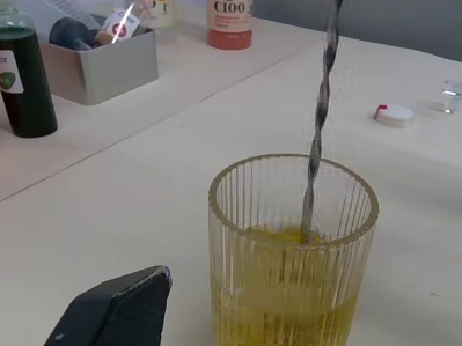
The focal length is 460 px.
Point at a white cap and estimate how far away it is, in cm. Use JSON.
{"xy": [391, 116], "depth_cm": 46.0}
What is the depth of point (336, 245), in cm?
16.2
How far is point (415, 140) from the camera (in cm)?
44.2
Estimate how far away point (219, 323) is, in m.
0.20
